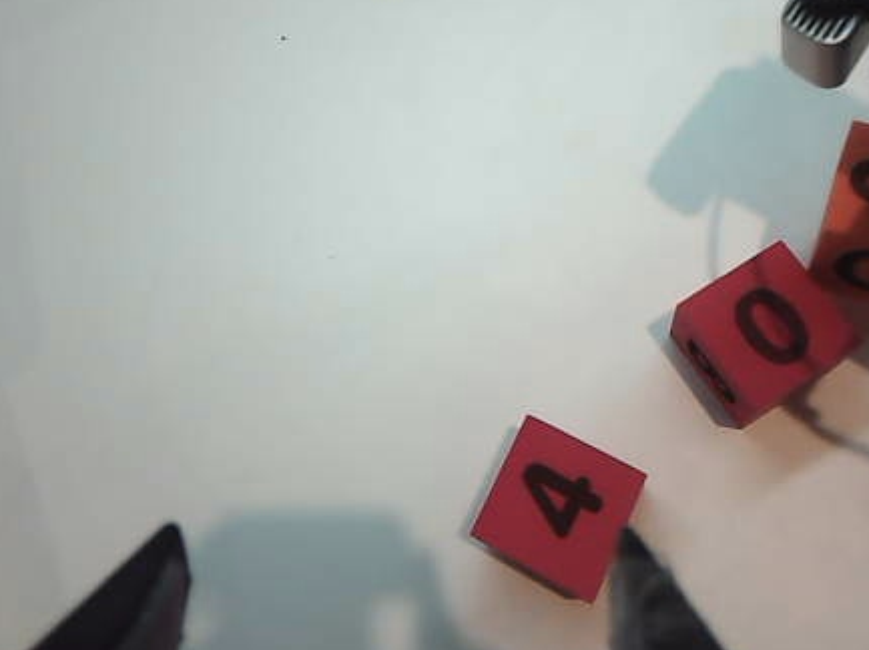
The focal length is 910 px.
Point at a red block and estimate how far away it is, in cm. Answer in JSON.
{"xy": [554, 514], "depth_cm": 34.2}
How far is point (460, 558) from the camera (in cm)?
38.8
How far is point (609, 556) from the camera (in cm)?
33.4
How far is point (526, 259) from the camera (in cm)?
43.3
